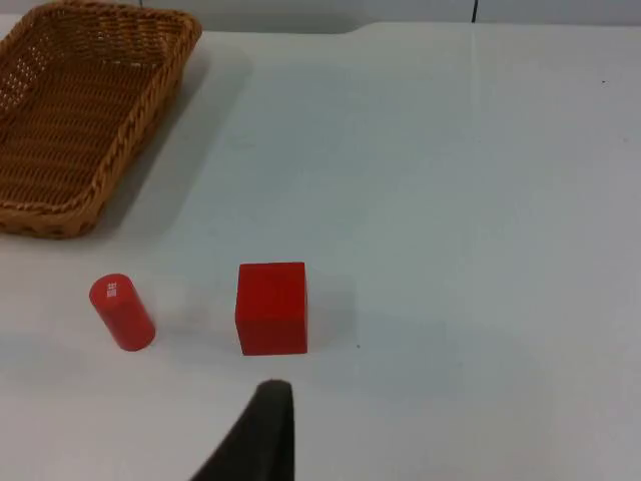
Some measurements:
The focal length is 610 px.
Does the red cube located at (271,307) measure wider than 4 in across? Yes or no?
no
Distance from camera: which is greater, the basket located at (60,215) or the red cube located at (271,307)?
the basket
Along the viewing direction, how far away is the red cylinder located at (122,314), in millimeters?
412 mm
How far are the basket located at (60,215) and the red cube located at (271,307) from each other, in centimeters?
19.8 cm
